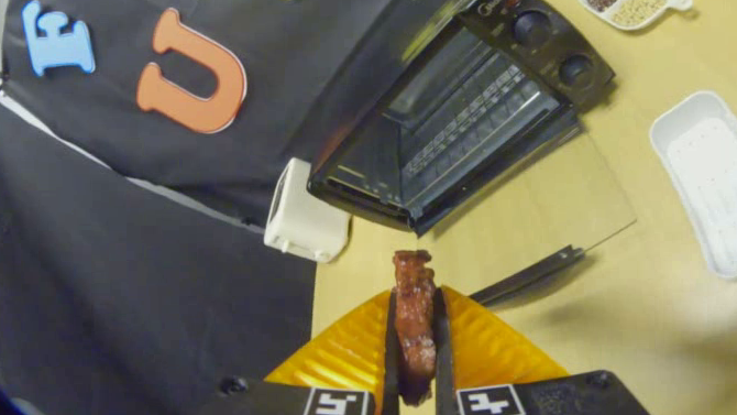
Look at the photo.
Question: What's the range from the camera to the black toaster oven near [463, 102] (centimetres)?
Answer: Somewhere near 47.4 cm.

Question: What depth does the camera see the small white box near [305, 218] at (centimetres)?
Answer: Around 70.4 cm.

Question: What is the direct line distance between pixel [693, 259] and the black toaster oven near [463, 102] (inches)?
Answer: It's about 15.2 in.

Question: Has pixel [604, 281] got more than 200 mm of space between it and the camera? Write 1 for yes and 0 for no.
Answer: 1

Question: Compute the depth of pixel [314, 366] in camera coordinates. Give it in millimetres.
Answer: Looks like 93 mm.

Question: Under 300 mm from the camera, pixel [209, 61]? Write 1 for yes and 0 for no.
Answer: 0

